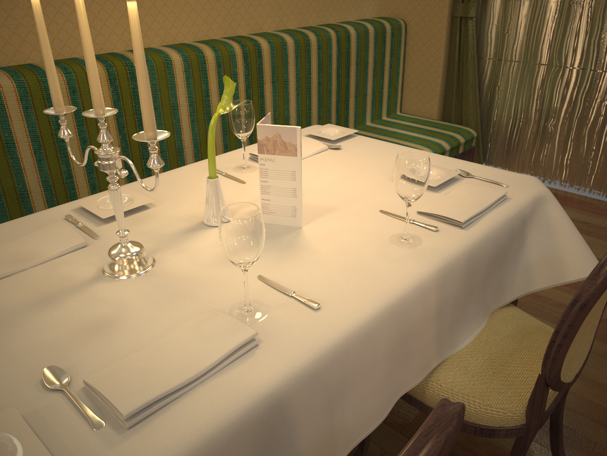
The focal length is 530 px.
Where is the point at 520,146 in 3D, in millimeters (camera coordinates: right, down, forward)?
(1510, -568, 3664)

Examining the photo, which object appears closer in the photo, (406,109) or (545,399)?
(545,399)

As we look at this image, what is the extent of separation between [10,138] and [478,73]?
2.98m

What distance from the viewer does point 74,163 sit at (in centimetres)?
225

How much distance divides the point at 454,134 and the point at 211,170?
99.6 inches

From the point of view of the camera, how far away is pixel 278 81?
117 inches

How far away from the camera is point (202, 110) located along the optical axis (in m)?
2.66

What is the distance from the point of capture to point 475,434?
1249 mm

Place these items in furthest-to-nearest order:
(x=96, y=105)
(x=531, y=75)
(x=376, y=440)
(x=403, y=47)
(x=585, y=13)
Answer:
(x=403, y=47) → (x=531, y=75) → (x=585, y=13) → (x=376, y=440) → (x=96, y=105)

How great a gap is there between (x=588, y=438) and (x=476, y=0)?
2772 millimetres

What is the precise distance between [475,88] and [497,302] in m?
2.51

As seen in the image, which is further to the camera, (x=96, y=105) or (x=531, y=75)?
(x=531, y=75)

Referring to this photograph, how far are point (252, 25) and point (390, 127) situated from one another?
3.99 ft

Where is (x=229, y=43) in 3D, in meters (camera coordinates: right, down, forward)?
(-0.38, -0.95, 2.71)

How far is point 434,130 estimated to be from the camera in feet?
11.7

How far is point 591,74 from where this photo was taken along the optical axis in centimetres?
321

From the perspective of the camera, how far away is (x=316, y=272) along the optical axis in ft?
3.94

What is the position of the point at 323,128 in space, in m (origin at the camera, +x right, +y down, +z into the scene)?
(0.08, -0.41, 2.15)

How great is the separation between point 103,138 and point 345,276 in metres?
0.59

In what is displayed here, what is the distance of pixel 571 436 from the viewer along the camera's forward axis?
5.62 ft

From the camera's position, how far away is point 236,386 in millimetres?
884

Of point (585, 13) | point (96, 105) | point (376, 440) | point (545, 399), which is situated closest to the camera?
point (96, 105)

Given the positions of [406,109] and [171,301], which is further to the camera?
[406,109]
